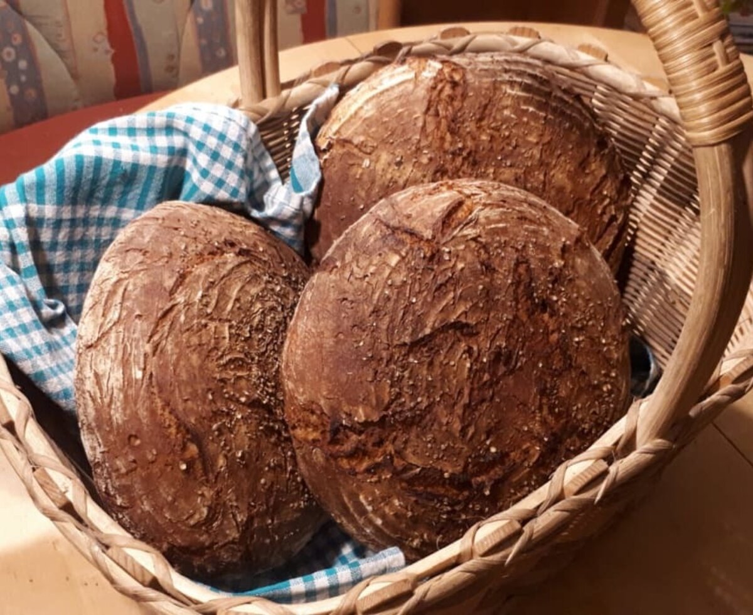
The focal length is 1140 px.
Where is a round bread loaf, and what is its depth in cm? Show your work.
Pixel: (451, 361)
Opposite edges: (336, 518), (560, 214)
Size in pixels = √((560 − 336)² + (518 − 214)²) = 378 px
Real size ≈ 23.5 cm
Distance = focal length × real size ÷ size in pixels = 1140 × 23.5 ÷ 378 = 70.9 cm
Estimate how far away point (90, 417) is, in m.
0.72
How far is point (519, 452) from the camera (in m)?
0.70
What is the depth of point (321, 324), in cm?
71.5
